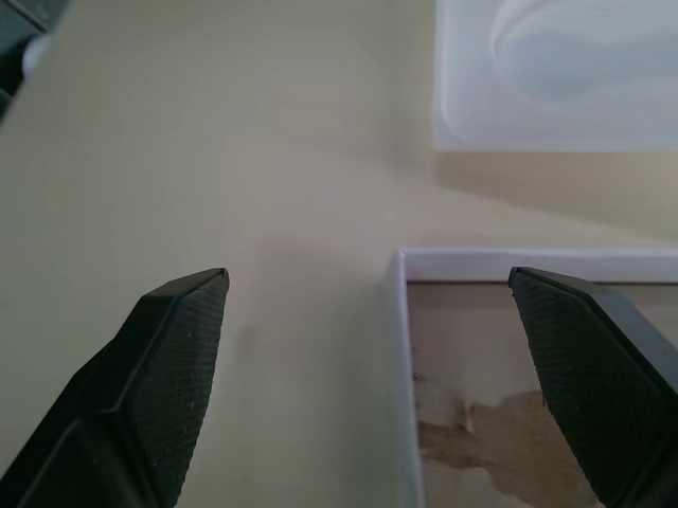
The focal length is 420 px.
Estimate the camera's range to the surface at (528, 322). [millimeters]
95 millimeters

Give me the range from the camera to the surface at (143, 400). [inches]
2.3 inches

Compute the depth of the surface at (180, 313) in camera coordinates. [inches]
2.8 inches

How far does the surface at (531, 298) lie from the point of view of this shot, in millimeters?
93 millimeters

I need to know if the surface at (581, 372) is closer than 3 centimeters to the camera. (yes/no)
No

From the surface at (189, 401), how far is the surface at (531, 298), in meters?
0.075 meters

